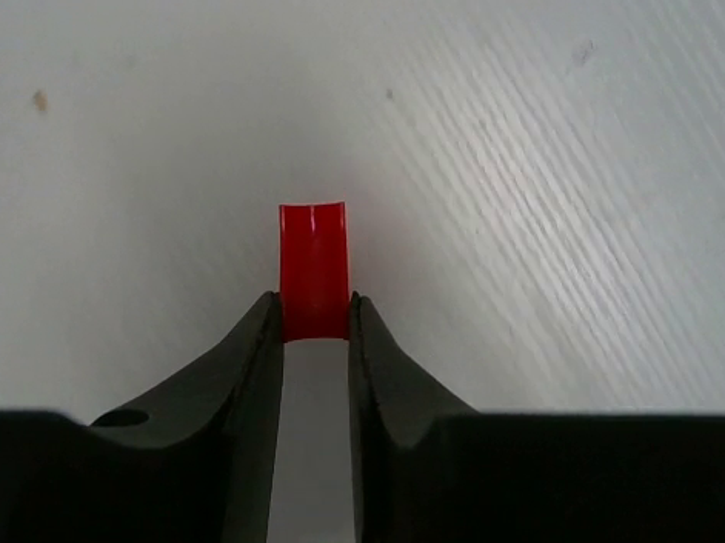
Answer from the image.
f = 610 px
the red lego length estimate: 3.2 centimetres
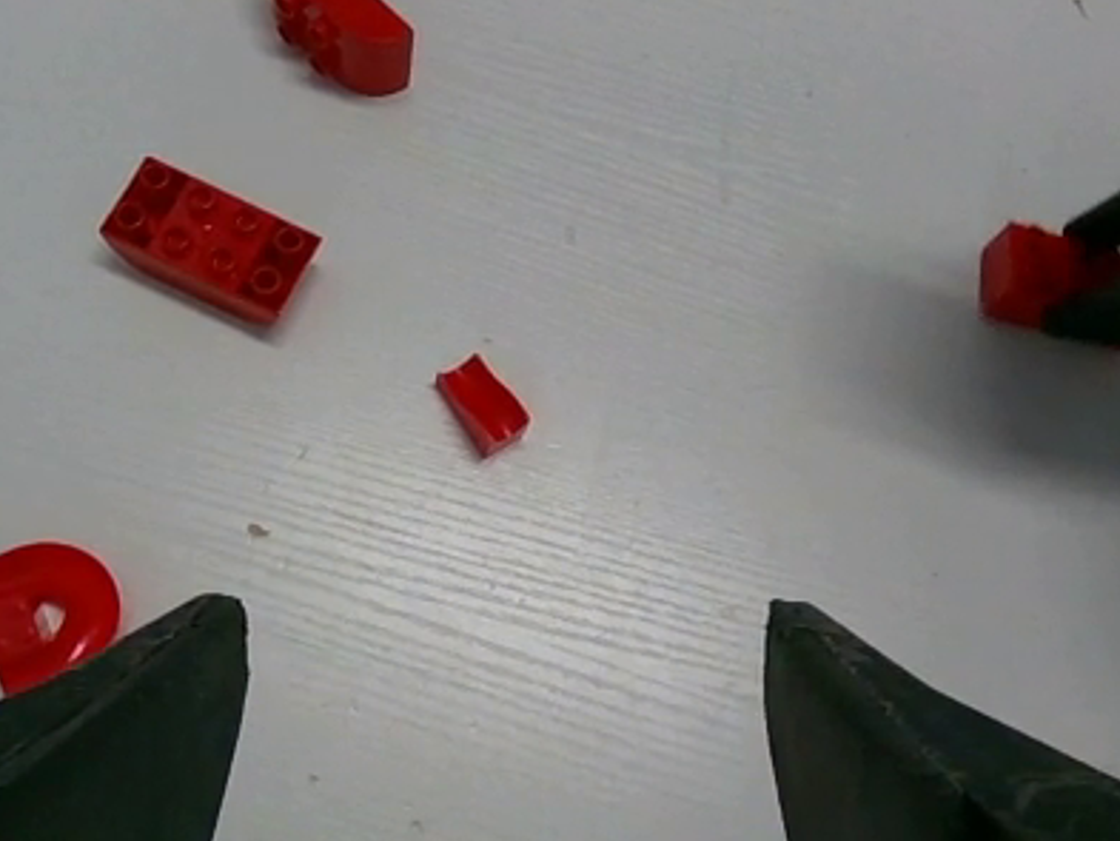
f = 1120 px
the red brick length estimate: 6.3 centimetres
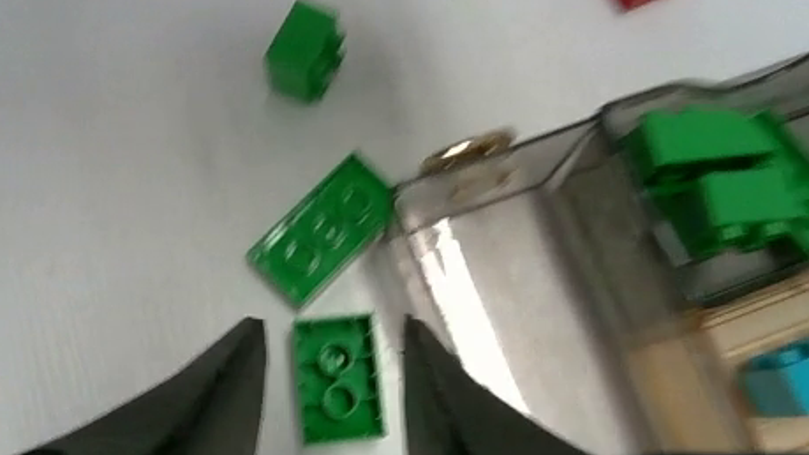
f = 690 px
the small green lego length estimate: 4.7 centimetres
